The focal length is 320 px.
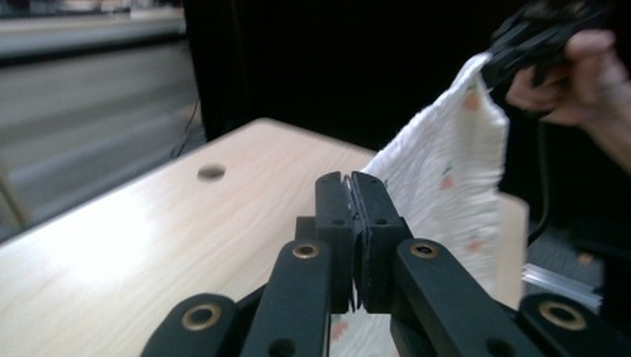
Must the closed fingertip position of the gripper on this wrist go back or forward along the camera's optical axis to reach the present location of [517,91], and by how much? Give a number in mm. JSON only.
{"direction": "forward", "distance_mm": 230}

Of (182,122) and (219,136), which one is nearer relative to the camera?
(219,136)

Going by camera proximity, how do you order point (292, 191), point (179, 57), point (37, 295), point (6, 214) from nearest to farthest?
1. point (37, 295)
2. point (292, 191)
3. point (6, 214)
4. point (179, 57)

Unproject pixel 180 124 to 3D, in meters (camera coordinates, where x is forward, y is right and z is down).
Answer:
(2.070, -0.867, -0.351)

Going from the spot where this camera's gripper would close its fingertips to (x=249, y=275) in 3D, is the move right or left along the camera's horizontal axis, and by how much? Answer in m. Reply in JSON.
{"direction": "left", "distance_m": 0.093}

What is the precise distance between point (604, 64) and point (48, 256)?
0.643 meters

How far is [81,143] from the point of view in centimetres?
141.3

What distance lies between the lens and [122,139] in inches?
72.00

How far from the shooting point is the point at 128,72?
1479 mm

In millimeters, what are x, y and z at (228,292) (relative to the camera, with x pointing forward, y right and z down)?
(383, -104, 135)

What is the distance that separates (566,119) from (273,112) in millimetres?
1219

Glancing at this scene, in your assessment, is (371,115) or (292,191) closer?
(292,191)

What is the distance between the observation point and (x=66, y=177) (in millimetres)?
1483

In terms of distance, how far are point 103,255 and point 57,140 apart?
1237 mm

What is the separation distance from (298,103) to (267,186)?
34.58 inches

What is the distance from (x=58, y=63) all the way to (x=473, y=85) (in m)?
1.541

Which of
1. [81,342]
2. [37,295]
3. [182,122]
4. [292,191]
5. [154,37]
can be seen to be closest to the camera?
[81,342]

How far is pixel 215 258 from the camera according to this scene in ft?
1.393

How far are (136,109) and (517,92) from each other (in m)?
1.672

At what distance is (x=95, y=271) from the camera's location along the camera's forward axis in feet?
1.296

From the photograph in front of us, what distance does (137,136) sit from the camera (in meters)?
1.869

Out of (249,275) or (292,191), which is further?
(292,191)

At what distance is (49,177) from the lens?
1465 mm

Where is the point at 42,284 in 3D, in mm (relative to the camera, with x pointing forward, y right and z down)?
(374, -319, 124)

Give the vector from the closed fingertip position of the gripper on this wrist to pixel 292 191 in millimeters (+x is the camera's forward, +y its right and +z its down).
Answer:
(449, -50, 14)

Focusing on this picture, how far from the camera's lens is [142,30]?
1.458m

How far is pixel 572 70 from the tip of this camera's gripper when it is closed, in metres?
0.323
